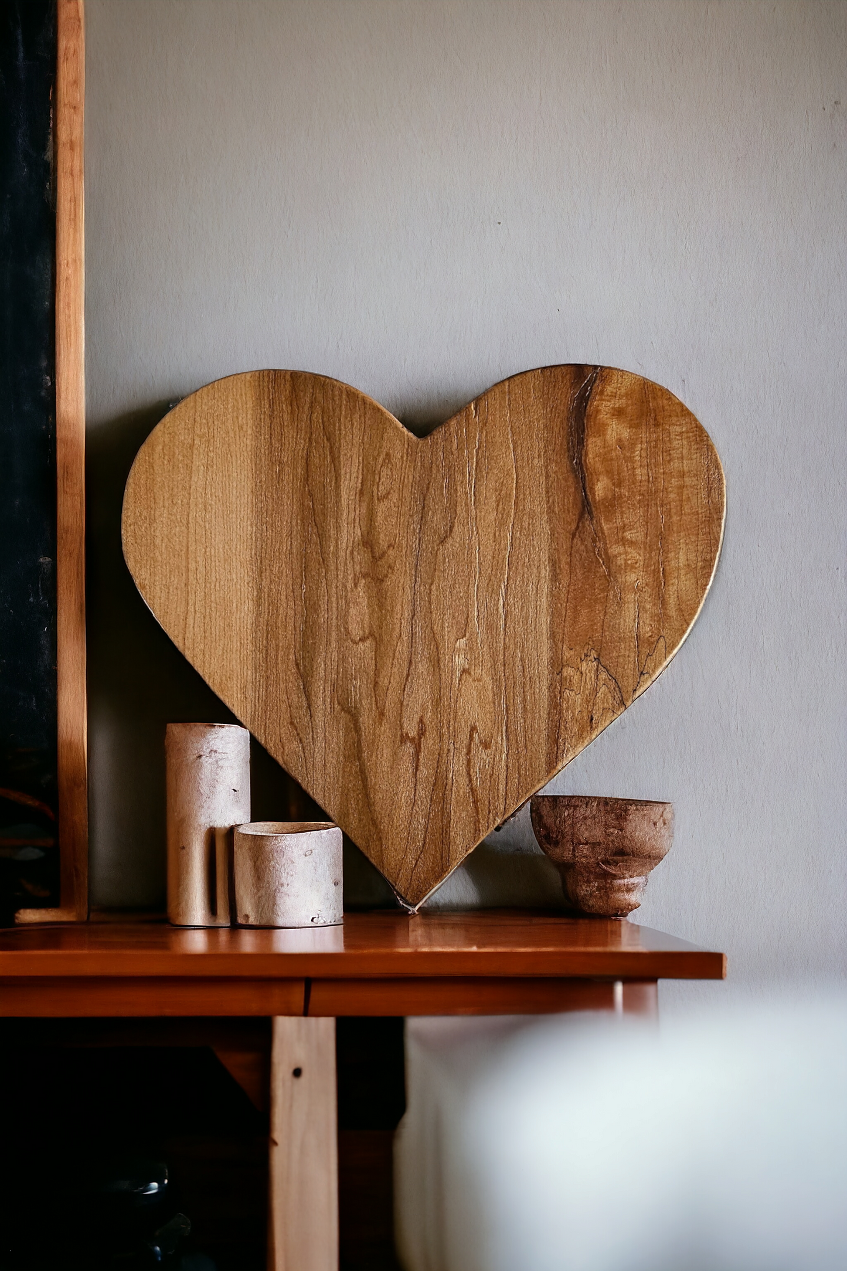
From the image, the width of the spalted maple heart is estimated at 17 inches.
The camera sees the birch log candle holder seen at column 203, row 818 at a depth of 39 inches.
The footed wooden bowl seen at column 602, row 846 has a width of 4 inches.
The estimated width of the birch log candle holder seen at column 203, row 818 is 2 inches.
